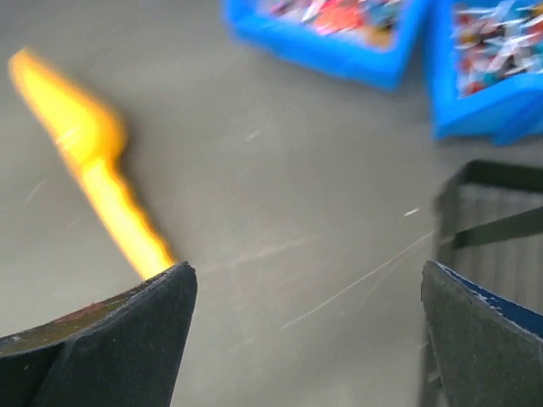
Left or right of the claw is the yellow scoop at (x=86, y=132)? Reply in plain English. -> The lateral correction needed for the yellow scoop at (x=86, y=132) is to the left.
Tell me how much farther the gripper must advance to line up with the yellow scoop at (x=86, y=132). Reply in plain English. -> Moving straight along its axis, the tool tip reaches the level of the yellow scoop at (x=86, y=132) after 18.0 cm.
